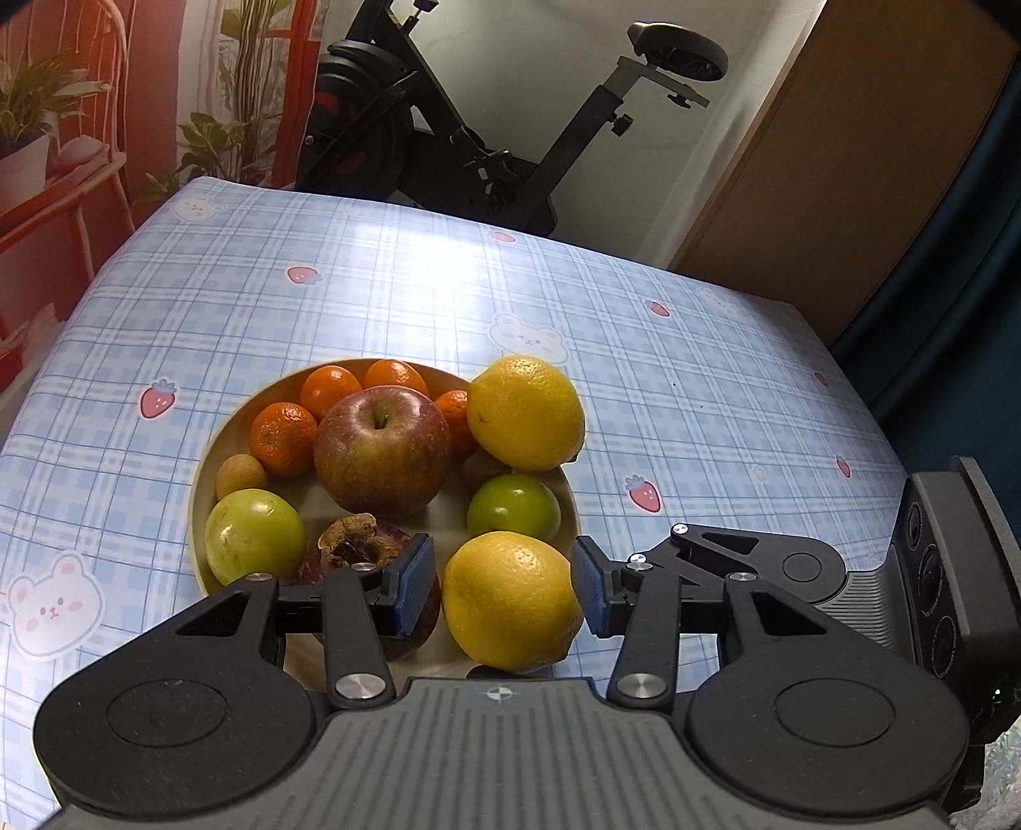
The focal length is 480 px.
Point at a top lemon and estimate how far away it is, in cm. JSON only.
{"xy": [526, 416], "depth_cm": 22.3}
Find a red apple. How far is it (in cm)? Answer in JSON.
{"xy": [381, 453], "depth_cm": 19.5}
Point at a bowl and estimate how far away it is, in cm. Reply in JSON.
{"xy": [441, 520], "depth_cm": 24.9}
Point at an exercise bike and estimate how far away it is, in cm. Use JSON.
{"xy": [363, 148], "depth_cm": 98.5}
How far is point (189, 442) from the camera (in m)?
0.230
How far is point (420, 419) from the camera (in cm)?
21.1
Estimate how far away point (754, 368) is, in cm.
47.3
